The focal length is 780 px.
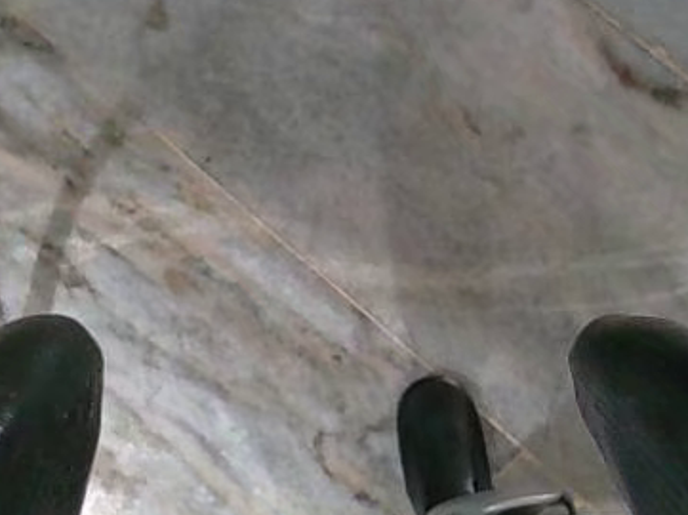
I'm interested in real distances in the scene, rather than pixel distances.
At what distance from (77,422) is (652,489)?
66mm

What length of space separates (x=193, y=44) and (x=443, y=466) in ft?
1.377

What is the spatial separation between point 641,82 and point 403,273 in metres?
0.252

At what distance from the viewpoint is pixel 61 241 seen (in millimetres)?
686

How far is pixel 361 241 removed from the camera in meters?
0.667

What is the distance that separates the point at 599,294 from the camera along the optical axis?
0.649 m

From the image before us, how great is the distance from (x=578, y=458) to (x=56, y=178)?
0.514 meters

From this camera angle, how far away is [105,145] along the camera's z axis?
2.267 feet

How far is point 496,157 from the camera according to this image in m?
0.666

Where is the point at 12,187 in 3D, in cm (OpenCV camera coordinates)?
(-30.2, -6.3, 69.5)

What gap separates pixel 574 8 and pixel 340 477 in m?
0.441

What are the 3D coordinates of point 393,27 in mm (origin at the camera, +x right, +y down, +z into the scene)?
(42, -197, 683)

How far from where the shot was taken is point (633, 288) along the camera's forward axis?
64.8 centimetres

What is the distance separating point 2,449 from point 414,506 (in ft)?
1.922

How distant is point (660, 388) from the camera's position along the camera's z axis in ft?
0.278

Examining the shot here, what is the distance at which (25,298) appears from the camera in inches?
26.91

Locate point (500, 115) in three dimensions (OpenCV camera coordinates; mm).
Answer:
(131, -119, 669)

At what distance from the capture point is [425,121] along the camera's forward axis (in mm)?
674
